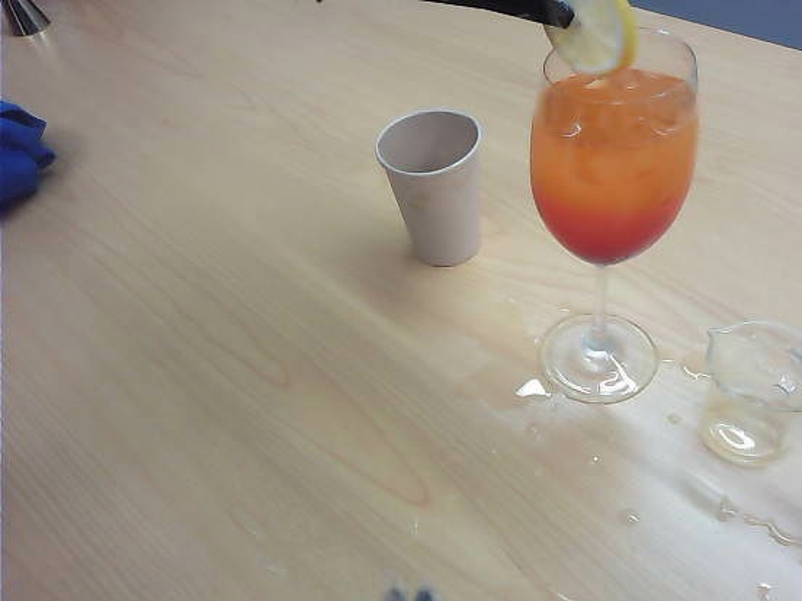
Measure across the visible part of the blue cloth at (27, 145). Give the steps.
Real size ~ 8.2 cm
Opposite edges: (27, 112), (27, 195)
Size in the image = 195 - 112 = 83 px
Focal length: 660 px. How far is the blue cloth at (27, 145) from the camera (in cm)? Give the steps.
Depth = focal length * real size / size in the image = 660 * 8.2 / 83 = 65.2 cm
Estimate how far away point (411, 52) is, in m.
0.730
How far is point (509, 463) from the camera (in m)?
0.391
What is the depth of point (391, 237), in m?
0.535
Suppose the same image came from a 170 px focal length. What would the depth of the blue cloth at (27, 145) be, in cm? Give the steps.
Depth = focal length * real size / size in the image = 170 * 8.2 / 83 = 16.8 cm
